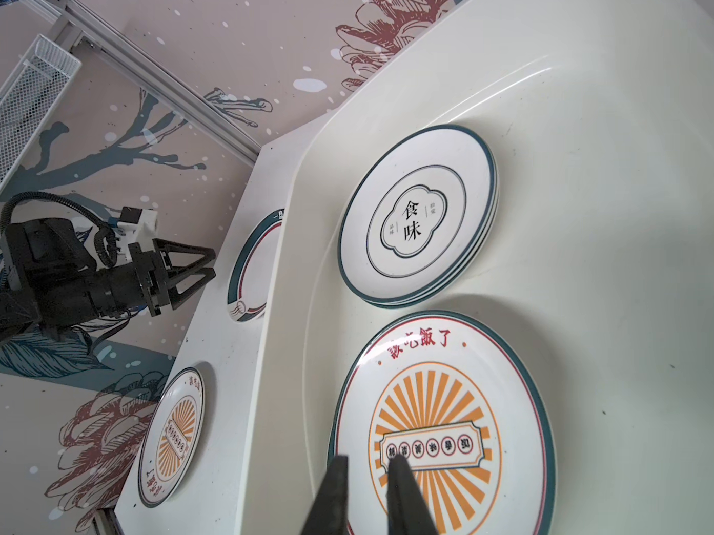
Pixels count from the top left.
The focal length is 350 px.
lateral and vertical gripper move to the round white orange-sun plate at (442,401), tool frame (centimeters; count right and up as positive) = (5.7, -10.4)
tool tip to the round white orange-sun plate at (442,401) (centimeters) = 17.2
